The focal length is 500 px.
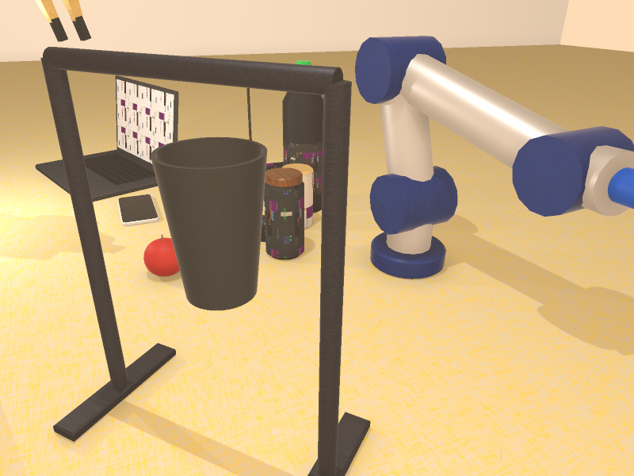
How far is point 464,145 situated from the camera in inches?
63.30

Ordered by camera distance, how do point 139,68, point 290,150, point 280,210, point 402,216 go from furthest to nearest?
point 290,150, point 280,210, point 402,216, point 139,68

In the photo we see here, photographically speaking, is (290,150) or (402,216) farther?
(290,150)

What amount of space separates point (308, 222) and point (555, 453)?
61.4 cm

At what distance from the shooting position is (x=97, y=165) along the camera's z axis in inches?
52.62

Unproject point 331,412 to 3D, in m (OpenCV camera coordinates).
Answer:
(0.013, 0.153, 0.438)

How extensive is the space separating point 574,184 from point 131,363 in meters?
0.574

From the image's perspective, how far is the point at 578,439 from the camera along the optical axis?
535 millimetres

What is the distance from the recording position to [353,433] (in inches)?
20.62

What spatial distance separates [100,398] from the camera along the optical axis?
56.5 cm

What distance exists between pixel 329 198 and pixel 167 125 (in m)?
0.996

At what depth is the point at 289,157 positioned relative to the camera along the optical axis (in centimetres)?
104.0

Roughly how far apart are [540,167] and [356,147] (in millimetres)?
989

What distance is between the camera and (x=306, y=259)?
2.937 feet

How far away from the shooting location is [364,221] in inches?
41.37

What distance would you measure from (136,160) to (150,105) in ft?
0.582

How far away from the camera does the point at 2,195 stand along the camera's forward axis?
116.5cm

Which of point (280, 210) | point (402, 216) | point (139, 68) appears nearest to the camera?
point (139, 68)

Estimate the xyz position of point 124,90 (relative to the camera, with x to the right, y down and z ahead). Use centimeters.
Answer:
(-53.7, -41.1, 138.4)

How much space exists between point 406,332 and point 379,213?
0.741ft

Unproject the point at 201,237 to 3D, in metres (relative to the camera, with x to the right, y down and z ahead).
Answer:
(-0.078, 0.000, 0.335)

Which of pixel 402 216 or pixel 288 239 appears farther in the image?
pixel 288 239
